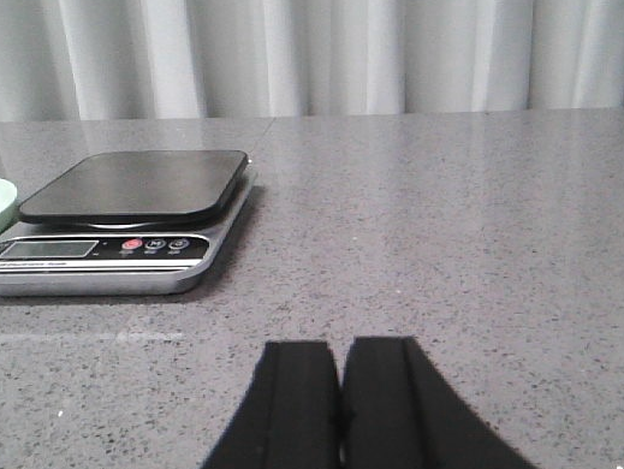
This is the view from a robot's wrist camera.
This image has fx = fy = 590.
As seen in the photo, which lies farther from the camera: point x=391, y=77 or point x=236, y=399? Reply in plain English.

Between point x=236, y=399 and point x=391, y=77, the one that lies farther from the camera is point x=391, y=77.

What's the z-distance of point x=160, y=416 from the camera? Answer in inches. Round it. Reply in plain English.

The distance between the lens and point x=160, y=416 is 10 inches.

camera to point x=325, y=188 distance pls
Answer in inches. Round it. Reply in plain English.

From where the picture was taken, point x=325, y=188 is about 20 inches away.

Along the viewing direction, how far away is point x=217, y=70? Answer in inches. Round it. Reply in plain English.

Seen from the camera, point x=217, y=70 lies at a depth of 31 inches.

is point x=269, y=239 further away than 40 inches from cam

No

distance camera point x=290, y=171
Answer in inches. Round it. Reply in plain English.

From the lens, point x=290, y=171 is about 22 inches away.

